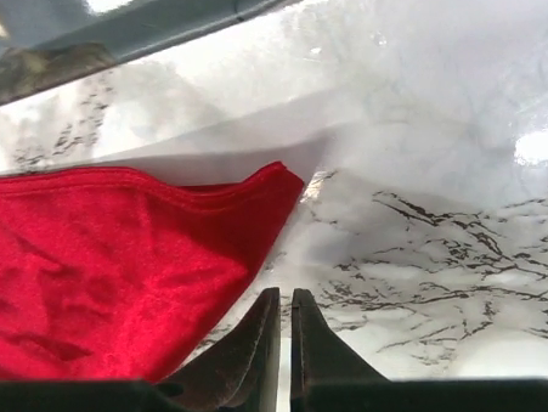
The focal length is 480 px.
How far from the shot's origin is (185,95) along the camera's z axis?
0.15 meters

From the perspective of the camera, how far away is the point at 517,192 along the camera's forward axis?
0.418ft

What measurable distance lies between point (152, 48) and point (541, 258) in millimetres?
121

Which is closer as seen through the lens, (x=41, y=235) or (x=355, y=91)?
(x=355, y=91)

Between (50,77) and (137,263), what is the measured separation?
0.07m

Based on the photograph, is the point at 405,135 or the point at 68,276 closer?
the point at 405,135

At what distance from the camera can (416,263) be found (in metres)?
0.15

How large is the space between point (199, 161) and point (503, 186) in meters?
0.09

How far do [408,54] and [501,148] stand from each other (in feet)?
0.12

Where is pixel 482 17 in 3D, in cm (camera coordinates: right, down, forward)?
(4.9, -4.4, 11.2)

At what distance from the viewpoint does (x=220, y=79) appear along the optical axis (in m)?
0.14

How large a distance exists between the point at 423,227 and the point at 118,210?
4.19 inches

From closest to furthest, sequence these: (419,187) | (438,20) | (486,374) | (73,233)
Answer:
1. (438,20)
2. (419,187)
3. (486,374)
4. (73,233)

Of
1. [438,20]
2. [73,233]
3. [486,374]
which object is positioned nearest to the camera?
[438,20]

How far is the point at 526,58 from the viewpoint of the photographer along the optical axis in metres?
0.11

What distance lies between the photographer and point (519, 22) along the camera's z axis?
0.11 meters

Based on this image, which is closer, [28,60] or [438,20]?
[438,20]

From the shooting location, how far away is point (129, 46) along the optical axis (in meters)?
0.12

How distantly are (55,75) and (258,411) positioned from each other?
0.10 m

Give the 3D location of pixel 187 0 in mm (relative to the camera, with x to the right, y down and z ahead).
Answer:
(-22, -52, 126)

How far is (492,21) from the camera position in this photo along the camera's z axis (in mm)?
111

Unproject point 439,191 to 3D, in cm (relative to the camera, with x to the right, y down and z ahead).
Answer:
(4.7, -0.4, 13.5)

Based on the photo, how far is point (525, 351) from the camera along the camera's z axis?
0.492 ft
